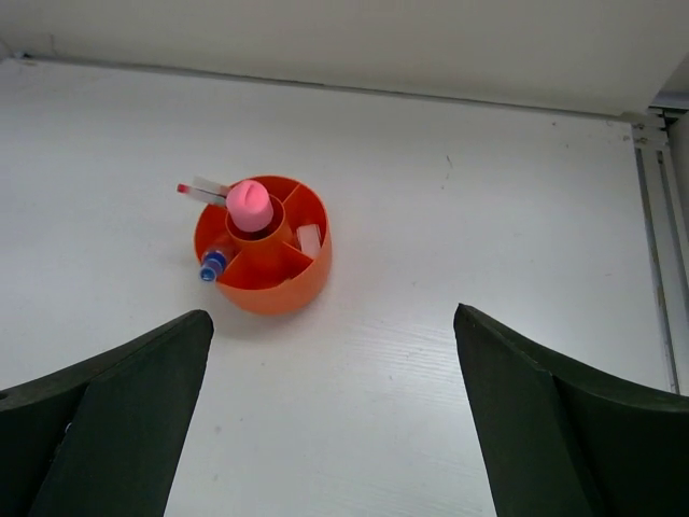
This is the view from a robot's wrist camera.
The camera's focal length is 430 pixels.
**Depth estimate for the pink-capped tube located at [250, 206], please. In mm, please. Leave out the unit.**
413

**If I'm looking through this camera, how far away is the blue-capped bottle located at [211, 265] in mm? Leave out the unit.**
406

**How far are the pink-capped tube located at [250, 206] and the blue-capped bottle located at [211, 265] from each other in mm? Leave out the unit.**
68

